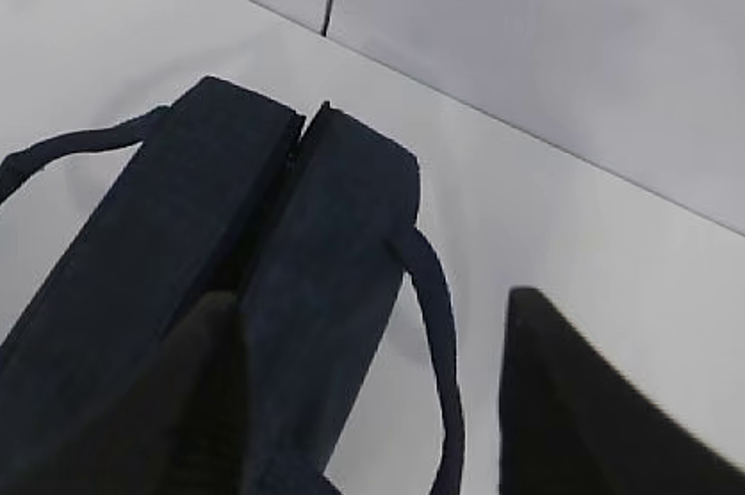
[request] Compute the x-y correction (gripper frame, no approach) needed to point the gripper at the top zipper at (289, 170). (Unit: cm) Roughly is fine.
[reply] The in-plane displacement from the gripper axis to the top zipper at (289, 170) amounts to 3 cm left and 9 cm down.
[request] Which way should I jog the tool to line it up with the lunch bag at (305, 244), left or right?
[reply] From what I can see, left.
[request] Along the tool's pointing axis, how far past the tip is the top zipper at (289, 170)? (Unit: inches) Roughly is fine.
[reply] Approx. 10 in.
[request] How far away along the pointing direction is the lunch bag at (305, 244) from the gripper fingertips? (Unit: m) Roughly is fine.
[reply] 0.23 m from the fingertips.
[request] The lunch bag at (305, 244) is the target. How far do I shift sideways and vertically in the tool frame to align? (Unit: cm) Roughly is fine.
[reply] The alignment correction needed for the lunch bag at (305, 244) in the end effector's frame is 2 cm left and 11 cm down.
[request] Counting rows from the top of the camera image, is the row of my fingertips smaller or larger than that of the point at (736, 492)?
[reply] The row number is smaller for the fingertips.
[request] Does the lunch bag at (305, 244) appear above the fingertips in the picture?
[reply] Yes.
